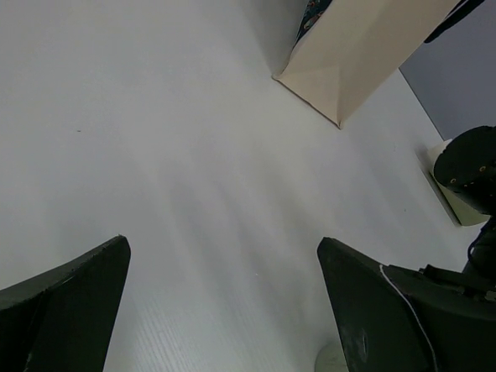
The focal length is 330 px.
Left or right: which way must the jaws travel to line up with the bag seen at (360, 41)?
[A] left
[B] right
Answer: B
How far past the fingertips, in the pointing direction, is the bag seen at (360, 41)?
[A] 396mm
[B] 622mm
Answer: A
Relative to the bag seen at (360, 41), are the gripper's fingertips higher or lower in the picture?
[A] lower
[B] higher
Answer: A
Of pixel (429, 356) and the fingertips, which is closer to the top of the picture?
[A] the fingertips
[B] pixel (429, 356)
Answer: A
